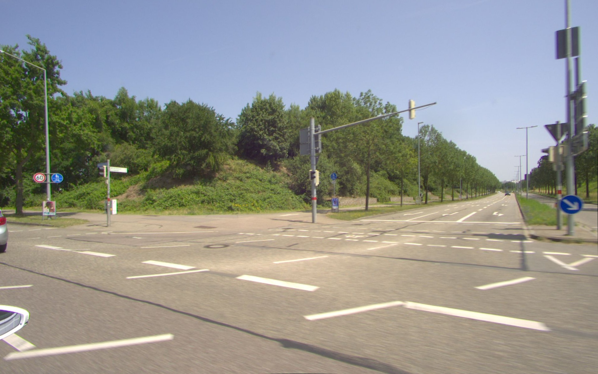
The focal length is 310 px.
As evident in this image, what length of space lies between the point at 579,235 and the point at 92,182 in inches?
1663

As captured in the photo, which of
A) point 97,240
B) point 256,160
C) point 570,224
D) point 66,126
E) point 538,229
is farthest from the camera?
point 256,160

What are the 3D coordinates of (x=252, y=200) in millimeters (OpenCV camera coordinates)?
(-4397, 699, 28466)

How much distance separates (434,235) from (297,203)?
21220 millimetres

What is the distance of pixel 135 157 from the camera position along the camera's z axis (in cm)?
3465

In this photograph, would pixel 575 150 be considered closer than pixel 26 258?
No

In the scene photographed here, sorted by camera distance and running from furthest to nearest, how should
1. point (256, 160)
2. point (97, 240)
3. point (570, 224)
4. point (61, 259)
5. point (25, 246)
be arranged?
point (256, 160), point (570, 224), point (97, 240), point (25, 246), point (61, 259)

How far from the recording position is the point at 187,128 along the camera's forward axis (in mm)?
29999

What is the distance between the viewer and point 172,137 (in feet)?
98.0

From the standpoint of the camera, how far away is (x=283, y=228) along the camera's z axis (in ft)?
51.6

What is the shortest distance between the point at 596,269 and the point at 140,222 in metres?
19.4

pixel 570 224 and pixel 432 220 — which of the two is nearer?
pixel 570 224

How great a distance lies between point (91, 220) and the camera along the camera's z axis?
1921cm

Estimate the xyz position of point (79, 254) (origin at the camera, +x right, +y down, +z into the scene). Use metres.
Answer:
(-5.91, 1.60, 8.22)

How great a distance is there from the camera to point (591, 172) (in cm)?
5162

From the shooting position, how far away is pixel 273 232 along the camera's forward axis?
13.4 m

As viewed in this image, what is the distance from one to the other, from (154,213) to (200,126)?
959cm

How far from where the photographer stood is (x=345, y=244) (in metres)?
9.68

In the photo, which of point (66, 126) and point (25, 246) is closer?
point (25, 246)

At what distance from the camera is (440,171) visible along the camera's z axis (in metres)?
54.4

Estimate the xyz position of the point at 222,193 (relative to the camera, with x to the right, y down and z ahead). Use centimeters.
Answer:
(-706, 9, 2819)

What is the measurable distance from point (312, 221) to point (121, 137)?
33.0 metres

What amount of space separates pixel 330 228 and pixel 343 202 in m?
25.4
